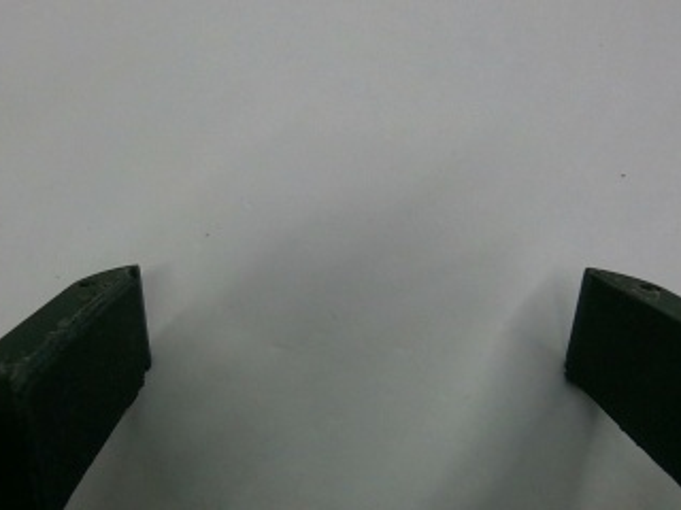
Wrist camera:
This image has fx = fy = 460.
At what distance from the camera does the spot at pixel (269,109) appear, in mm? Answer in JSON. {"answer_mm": 130}
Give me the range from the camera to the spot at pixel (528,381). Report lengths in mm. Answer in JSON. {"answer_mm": 98}
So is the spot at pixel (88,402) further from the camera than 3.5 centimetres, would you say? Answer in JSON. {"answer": true}
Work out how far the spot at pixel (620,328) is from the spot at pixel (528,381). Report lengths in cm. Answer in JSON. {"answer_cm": 2.7}
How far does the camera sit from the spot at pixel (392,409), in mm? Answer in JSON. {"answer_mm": 94}
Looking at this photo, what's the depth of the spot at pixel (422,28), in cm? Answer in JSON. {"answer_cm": 14.8}
